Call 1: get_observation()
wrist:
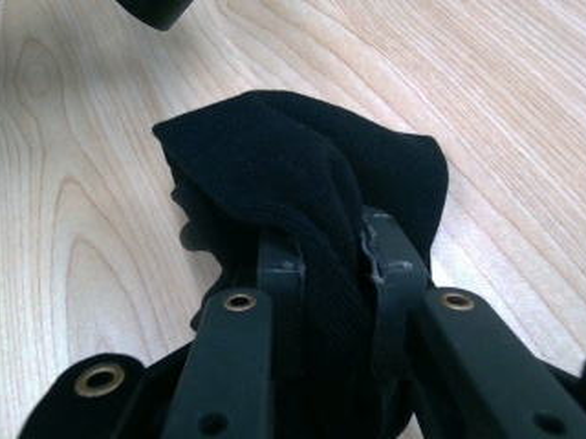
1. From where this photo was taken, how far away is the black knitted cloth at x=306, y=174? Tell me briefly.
Somewhere near 3.2 in.
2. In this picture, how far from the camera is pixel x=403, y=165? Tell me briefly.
Looks like 3.7 in.
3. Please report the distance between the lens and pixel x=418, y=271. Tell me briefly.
Looks like 2.9 in.
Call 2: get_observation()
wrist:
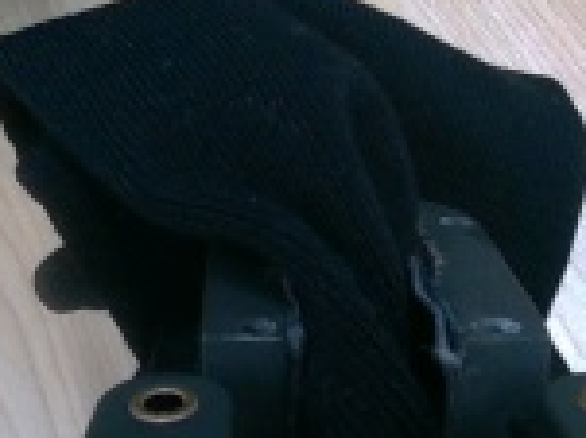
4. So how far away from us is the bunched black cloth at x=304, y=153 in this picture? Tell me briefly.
Maybe 3.3 in.
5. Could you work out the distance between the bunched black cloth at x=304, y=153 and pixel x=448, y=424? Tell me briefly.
Estimated: 1.2 in.
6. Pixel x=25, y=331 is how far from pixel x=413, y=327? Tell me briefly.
5.2 in
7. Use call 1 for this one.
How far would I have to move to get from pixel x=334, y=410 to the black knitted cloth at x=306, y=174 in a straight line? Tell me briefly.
Estimated: 1.9 in.
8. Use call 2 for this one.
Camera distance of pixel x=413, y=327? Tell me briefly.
3.2 in, roughly.
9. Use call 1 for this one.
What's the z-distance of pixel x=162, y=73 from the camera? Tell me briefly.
Looks like 6.7 in.
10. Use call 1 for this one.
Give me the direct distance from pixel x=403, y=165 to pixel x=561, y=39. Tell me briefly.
Roughly 4.2 in.
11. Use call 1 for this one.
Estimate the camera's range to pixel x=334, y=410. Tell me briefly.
About 3.2 in.
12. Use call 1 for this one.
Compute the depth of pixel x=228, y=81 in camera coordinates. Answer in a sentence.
That's 6.4 in.
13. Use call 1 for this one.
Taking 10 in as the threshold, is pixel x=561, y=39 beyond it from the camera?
Nope.
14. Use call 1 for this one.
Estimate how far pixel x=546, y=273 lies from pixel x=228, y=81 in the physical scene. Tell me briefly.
Looks like 5.2 in.
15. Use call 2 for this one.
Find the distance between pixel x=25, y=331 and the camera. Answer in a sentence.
That's 7.5 in.
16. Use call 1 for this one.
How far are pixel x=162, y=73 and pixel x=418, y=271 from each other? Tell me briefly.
Estimated: 5.7 in.
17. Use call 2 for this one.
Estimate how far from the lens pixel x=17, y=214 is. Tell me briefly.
8.1 in.
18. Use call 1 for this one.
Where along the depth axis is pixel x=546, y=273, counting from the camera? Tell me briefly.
4.4 in or so.
